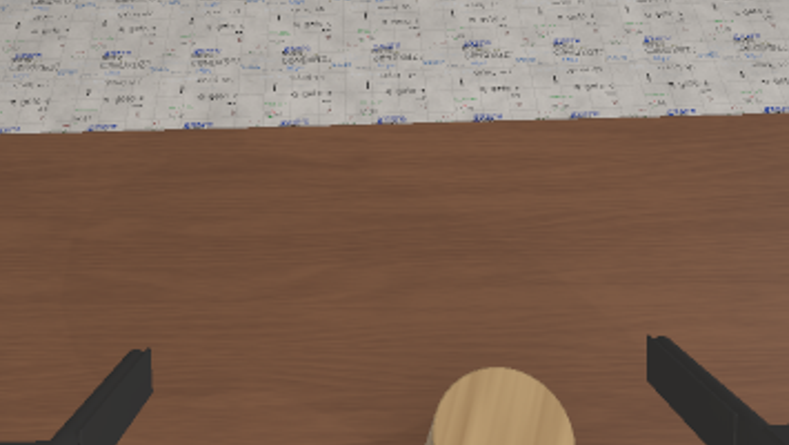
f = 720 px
Is the tool tip left of the spot at pixel column 492, row 136? True or false?
True.
How far forward until the jaws are level with the spot at pixel column 747, row 214? Roughly is fine. Say it as you would aloud.
Eighteen centimetres.
Measured only along the gripper's pointing direction, how far away from the fingertips is the spot at pixel column 492, row 136? Roughly is fine. Say it as you would aloud.
Twenty-one centimetres.
How far is the spot at pixel column 747, row 214 displaced sideways from the gripper fingers? Roughly is fine. Say it as you would aloud.
Sixteen centimetres to the right.
